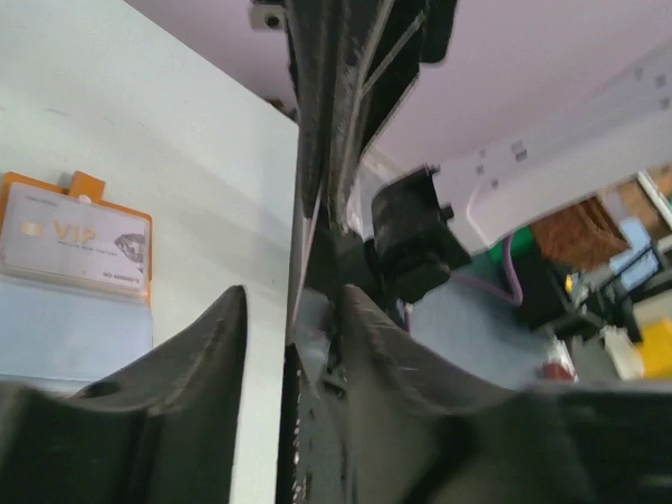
With respect to the fingers, the white card seen at x=67, y=236 is located on the left.
In camera coordinates, the white card seen at x=67, y=236 has a depth of 30.7 cm.
